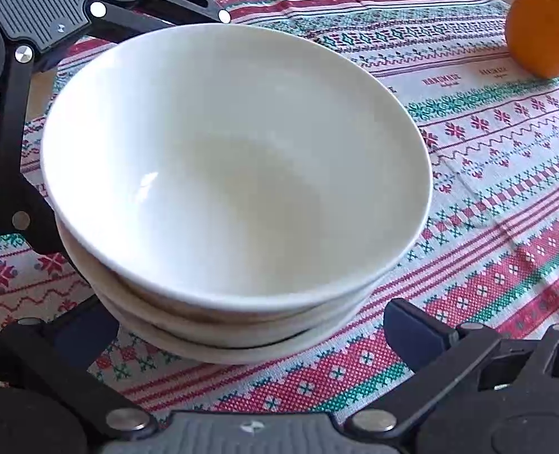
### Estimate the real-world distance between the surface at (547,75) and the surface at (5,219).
Around 41.8 centimetres

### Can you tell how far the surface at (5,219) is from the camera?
Around 12.9 centimetres

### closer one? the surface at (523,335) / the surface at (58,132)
The surface at (58,132)

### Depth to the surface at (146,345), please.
Around 16.5 centimetres

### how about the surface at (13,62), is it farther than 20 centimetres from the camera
No

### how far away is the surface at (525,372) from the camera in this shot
Around 6.9 centimetres

